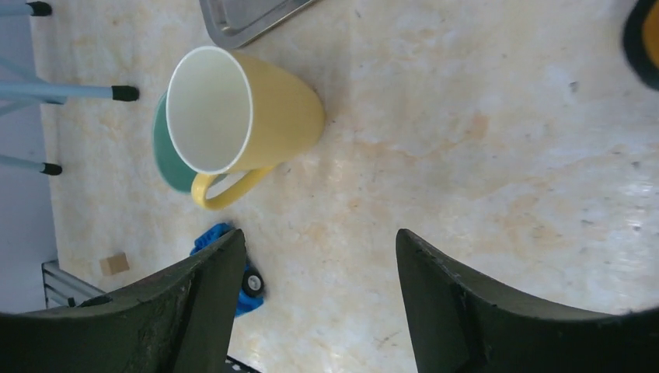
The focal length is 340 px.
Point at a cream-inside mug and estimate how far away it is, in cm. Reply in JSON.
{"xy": [227, 108], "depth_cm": 25.3}
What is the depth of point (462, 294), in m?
0.081
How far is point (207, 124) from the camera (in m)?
0.243
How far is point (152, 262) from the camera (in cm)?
44.9
